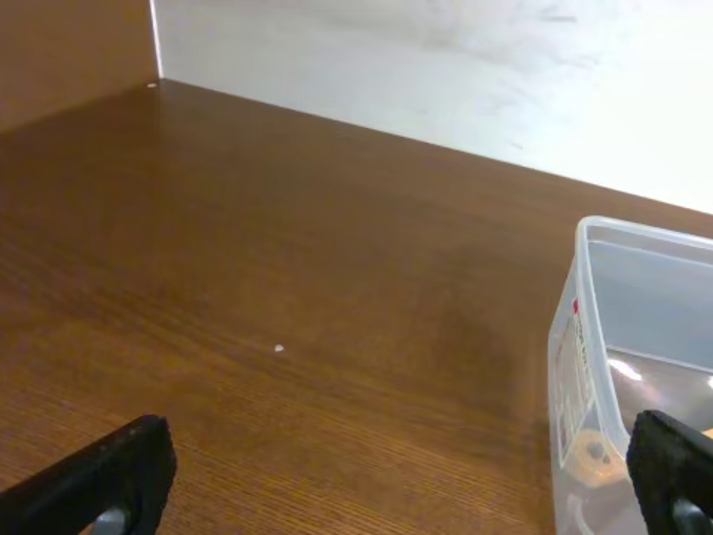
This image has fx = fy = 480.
**Determine the distance from the point at <6, 302> to the point at <190, 58>. [mm] Roughly is fine. Leave out the unit.**
467

**farther from camera: the point at <419, 213> or the point at <190, 58>?**
point at <190, 58>

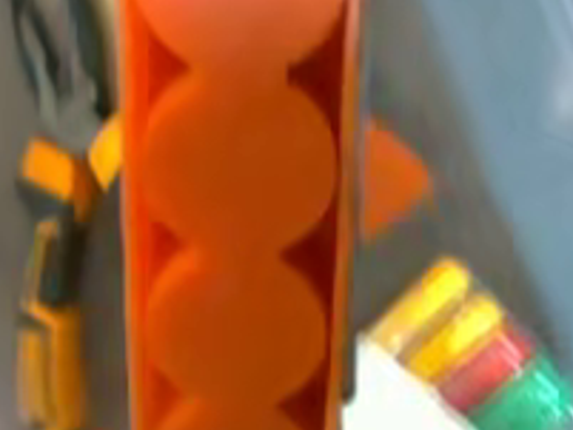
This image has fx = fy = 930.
**Determine the distance from the point at <386, 66> to the point at <554, 118>. [mm] Roughly is fine. Leave out the unit.**
59

